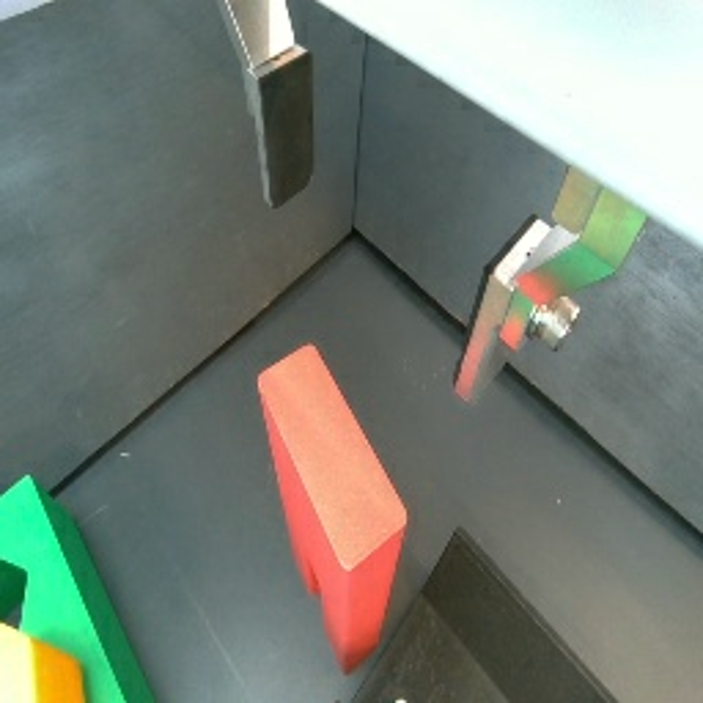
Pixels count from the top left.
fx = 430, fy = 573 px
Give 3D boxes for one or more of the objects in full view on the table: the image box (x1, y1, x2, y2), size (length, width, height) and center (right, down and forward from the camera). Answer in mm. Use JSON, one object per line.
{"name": "red block", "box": [258, 346, 406, 673], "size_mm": [64, 27, 150], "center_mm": [-10, 71, 204]}

